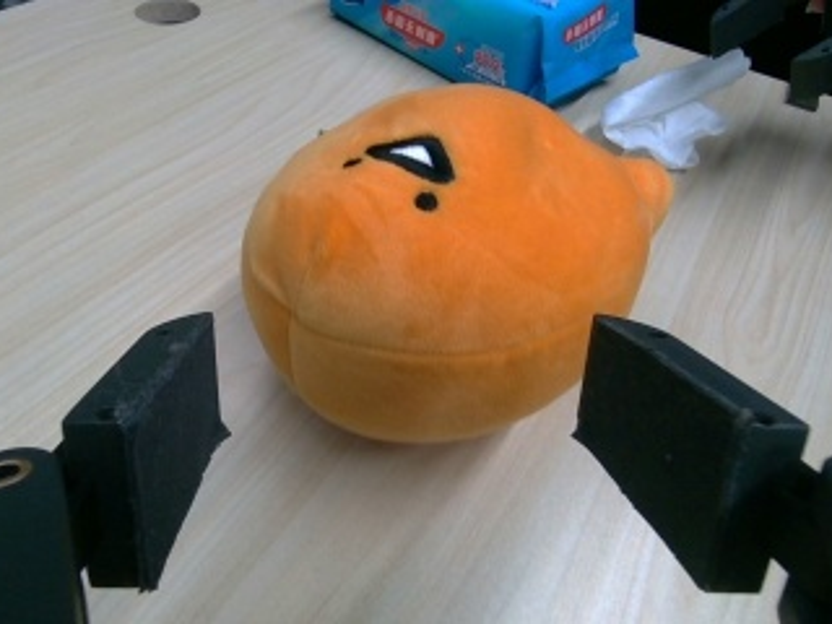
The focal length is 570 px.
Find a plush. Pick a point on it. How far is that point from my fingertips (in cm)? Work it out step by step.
Where the fingertips would meet: at (398, 350), depth ≈ 11.4 cm
Plush: at (451, 248), depth ≈ 14.1 cm
Forward = object depth - fingertip depth = 14.1 - 11.4 = 2.7 cm
Right of the fingertips ≈ 1.5 cm
Down from the fingertips ≈ -2.3 cm
Total distance = √(forward² + right² + down²) = √(2.7² + 1.5² + (-2.3)²) = 3.9 cm
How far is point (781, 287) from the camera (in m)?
0.283
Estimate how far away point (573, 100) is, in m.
0.392
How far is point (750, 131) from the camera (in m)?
0.383
